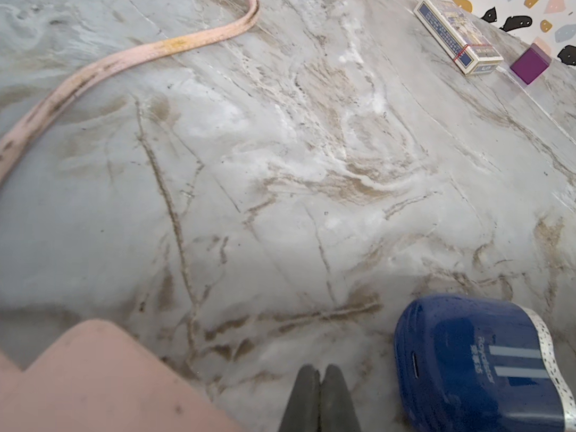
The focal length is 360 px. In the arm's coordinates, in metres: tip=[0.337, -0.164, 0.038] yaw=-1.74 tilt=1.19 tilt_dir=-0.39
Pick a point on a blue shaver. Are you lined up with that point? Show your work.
Blue shaver: pixel (488, 403)
Going straight down, the gripper lands at: (274, 402)
Gap right in the image: about 0.066 m
Gap up in the image: about 0.000 m
Image right, in the arm's axes = (cos(yaw), sin(yaw)) = (cos(-1.74), sin(-1.74)) = (-0.168, -0.986)
Image up, in the arm's axes = (-sin(yaw), cos(yaw)) = (0.986, -0.168)
Move = gap right * image right + gap up * image up = 0.066 * (-0.168, -0.986) + 0.000 * (0.986, -0.168) = (-0.011, -0.065) m
Goal = tip + move = (0.337, -0.164) + (-0.011, -0.065) = (0.326, -0.229) m
Distance to move = sqrt((-0.011)^2 + (-0.065)^2) = 0.066 m
Lined up (within 0.02 m)? 0.066 >= 0.02, so no
